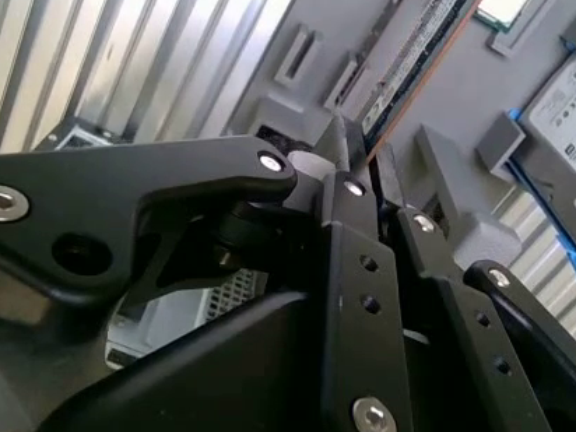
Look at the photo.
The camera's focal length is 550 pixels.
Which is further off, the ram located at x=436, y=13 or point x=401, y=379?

The ram located at x=436, y=13.

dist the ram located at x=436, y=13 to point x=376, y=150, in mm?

39 millimeters.

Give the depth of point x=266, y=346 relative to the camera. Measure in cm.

7.7 centimeters.

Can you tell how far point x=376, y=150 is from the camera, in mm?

141 millimeters.

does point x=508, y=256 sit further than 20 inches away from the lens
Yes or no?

No.

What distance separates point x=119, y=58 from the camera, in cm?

36.8 centimeters.

